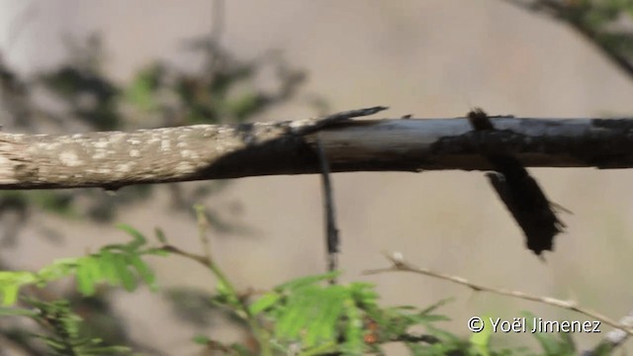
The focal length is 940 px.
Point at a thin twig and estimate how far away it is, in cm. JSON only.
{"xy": [328, 213], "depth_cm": 34.0}
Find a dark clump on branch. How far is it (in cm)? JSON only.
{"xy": [520, 194], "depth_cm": 34.8}
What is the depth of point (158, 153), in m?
0.34
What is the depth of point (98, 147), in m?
0.34
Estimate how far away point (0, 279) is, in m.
0.34
